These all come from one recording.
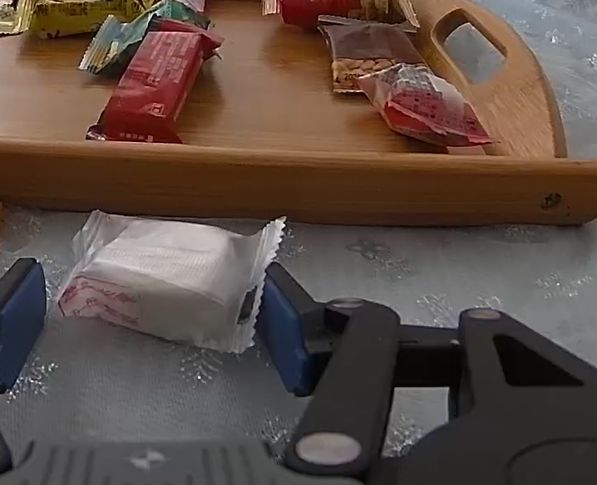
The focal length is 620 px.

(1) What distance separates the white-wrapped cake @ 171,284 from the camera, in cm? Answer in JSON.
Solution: {"estimate_cm": 13.5}
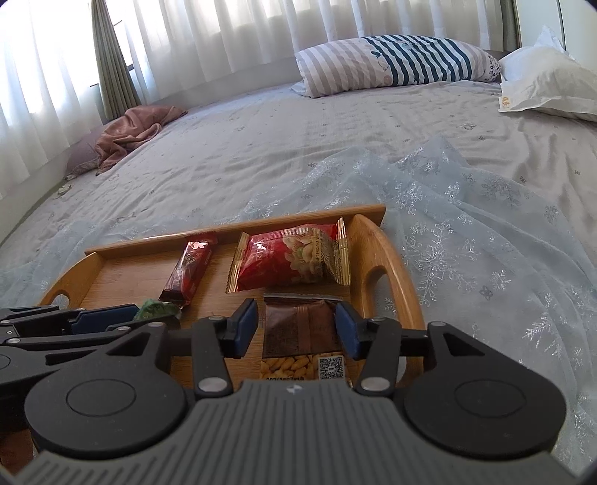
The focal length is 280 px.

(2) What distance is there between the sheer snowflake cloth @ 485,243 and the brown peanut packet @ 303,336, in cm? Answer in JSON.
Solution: {"estimate_cm": 16.4}
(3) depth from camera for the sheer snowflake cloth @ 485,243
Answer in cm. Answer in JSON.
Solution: {"estimate_cm": 19.1}
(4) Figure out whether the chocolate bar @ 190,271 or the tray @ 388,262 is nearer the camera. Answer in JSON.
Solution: {"estimate": "tray"}
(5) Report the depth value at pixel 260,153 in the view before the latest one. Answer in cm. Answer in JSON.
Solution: {"estimate_cm": 19.5}
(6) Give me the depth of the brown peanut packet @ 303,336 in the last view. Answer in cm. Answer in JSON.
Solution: {"estimate_cm": 16.2}
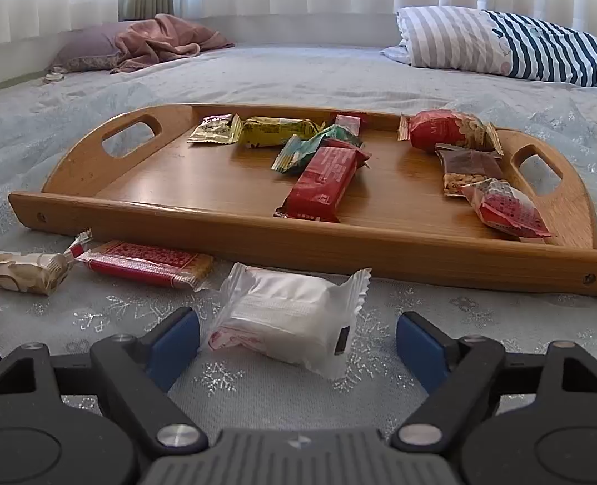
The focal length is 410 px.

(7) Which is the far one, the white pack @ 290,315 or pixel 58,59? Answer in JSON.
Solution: {"estimate": "pixel 58,59"}
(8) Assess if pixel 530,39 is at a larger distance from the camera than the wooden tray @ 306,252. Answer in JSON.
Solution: {"estimate": true}
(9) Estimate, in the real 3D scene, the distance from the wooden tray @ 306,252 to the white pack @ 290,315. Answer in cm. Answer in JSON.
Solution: {"estimate_cm": 5.8}
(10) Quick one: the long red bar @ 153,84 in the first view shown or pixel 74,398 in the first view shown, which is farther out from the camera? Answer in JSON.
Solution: {"estimate": "long red bar @ 153,84 in the first view shown"}
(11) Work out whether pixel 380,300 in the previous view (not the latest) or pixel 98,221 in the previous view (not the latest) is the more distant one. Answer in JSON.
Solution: {"estimate": "pixel 98,221 in the previous view (not the latest)"}
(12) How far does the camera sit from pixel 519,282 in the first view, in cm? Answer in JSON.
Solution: {"estimate_cm": 19.2}
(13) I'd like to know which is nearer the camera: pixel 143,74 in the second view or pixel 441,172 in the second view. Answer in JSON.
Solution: {"estimate": "pixel 441,172 in the second view"}
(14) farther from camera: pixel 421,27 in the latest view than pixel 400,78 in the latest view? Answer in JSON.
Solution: {"estimate": true}
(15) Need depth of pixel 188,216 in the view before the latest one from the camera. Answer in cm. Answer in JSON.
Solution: {"estimate_cm": 35.7}
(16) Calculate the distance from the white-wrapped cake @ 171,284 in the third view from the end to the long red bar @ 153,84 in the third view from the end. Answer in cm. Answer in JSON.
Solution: {"estimate_cm": 12.1}
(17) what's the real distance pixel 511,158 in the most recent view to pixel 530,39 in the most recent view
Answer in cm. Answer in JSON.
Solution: {"estimate_cm": 107.7}
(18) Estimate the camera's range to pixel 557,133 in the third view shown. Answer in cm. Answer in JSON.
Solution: {"estimate_cm": 37.8}
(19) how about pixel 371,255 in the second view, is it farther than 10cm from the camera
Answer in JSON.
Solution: {"estimate": true}
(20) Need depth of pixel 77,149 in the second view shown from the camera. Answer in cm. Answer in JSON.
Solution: {"estimate_cm": 96.1}
